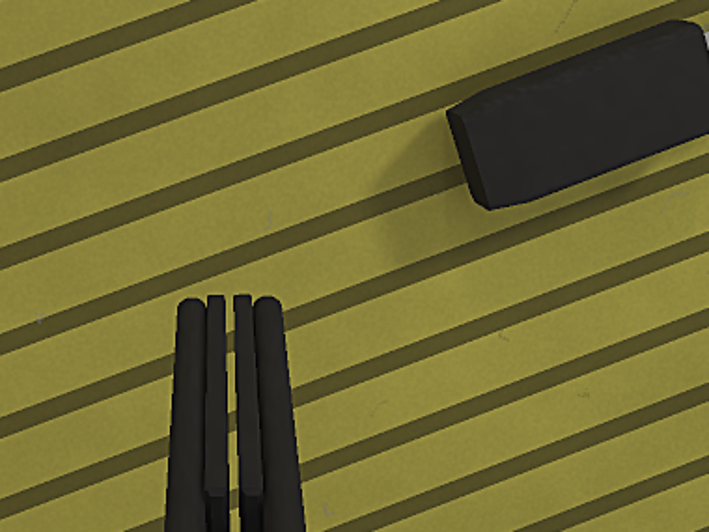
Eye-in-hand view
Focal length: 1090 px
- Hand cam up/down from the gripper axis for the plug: up
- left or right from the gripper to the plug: right
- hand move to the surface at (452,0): 3.3 centimetres right, 2.5 centimetres up, 5.1 centimetres forward
